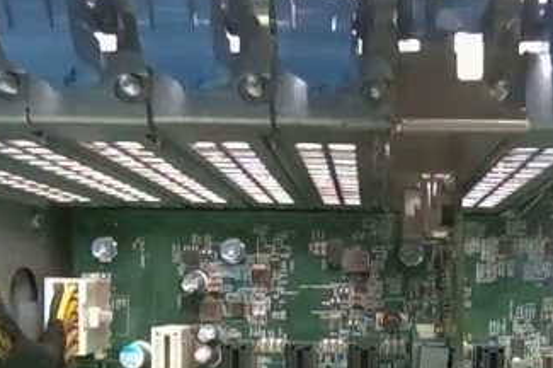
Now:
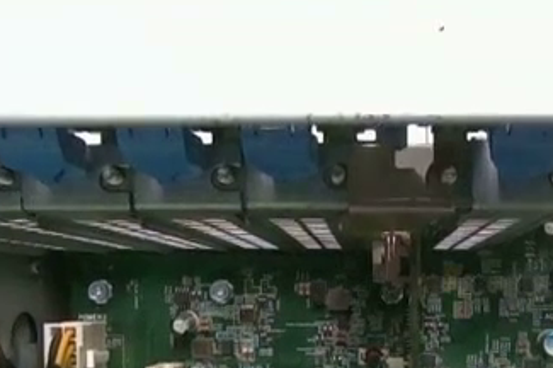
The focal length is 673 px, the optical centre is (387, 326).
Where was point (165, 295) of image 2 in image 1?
[173, 254]
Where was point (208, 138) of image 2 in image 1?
[236, 45]
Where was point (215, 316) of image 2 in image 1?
[225, 276]
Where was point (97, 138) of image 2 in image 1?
[114, 42]
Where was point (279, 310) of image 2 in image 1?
[293, 271]
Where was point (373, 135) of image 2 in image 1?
[417, 44]
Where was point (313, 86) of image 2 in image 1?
out of view
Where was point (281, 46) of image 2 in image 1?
out of view
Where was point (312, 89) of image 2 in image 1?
out of view
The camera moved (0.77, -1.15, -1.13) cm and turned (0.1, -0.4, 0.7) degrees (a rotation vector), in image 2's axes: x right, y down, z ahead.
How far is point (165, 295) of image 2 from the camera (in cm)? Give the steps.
Same point in image 1: (173, 254)
Lens distortion: small
Corrected for the turn = (173, 254) rotated by (-0.1, 0.4, -0.7) degrees = (177, 258)
Shift in y = 258 - 295 = -37 px
Pixels from centre = 258 - 326 = -68 px
Depth = (focal length × move down - pixels from centre × move ahead) / shift = (673 × (-1.15) - (-68) × (-1.13)) / (-37) = (-773.95 - 76.84) / (-37) = -850.79 / (-37) = 23.0 cm
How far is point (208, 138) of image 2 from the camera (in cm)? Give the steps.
Same point in image 1: (236, 45)
Lens distortion: small
Corrected for the turn = (236, 45) rotated by (-0.1, 0.4, -0.7) degrees = (238, 49)
Shift in y = 49 - 138 = -89 px
Pixels from centre = 49 - 326 = -277 px
Depth = (focal length × move down - pixels from centre × move ahead) / shift = (673 × (-1.15) - (-277) × (-1.13)) / (-89) = (-773.95 - 313.01) / (-89) = -1086.96 / (-89) = 12.2 cm
